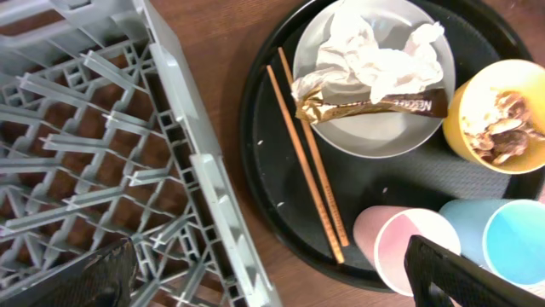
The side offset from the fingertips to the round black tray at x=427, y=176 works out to 0.18 meters to the right.
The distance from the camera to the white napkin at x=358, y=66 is 0.27 meters.
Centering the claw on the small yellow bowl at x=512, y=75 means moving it 0.26 meters to the right and 0.02 meters up.
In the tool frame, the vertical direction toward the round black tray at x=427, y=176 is down.
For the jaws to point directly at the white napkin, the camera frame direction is up.
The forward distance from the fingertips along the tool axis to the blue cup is 0.16 meters.
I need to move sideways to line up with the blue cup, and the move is 0.24 meters to the right.
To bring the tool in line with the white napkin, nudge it right.
